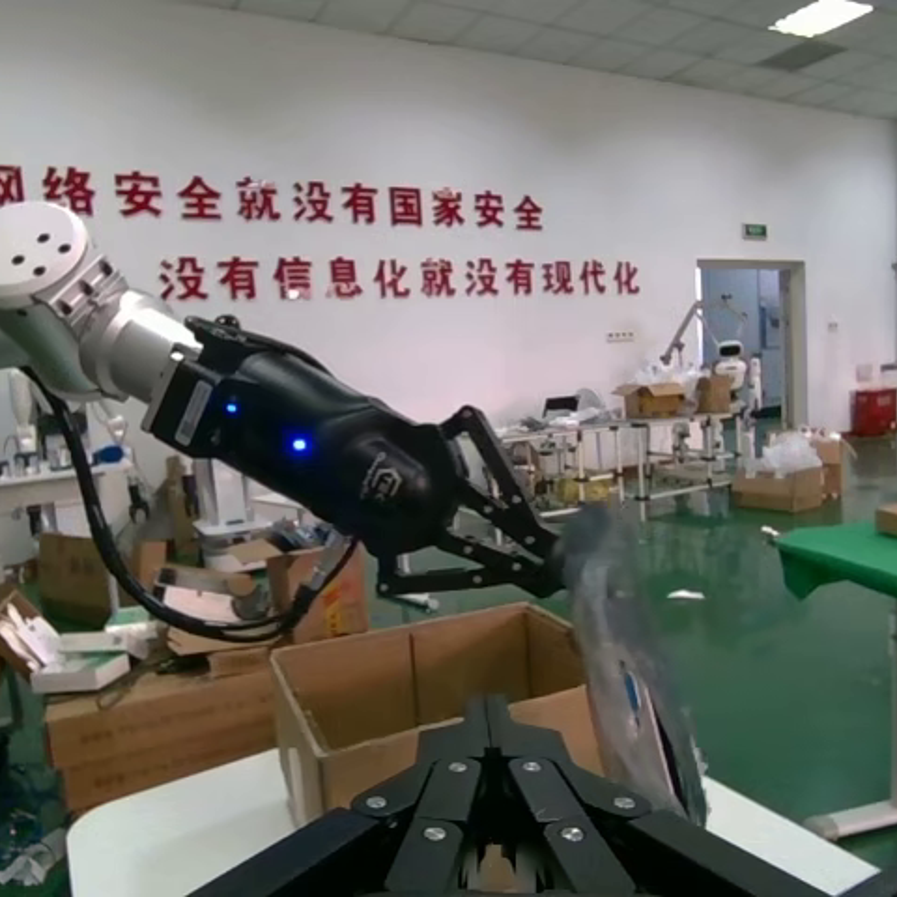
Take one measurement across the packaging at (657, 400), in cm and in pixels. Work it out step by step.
True size: about 39.1 cm
Endpoints: (625, 400), (683, 400)
Size in pixels = 683 - 625 = 58 px
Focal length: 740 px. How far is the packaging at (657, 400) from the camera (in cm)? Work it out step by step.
Depth = focal length * true size / size in pixels = 740 * 39.1 / 58 = 498.9 cm
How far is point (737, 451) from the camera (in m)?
5.679
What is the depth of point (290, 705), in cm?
64.7
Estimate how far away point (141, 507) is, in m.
4.487
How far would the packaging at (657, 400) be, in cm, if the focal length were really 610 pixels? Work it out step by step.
Depth = focal length * true size / size in pixels = 610 * 39.1 / 58 = 411.2 cm
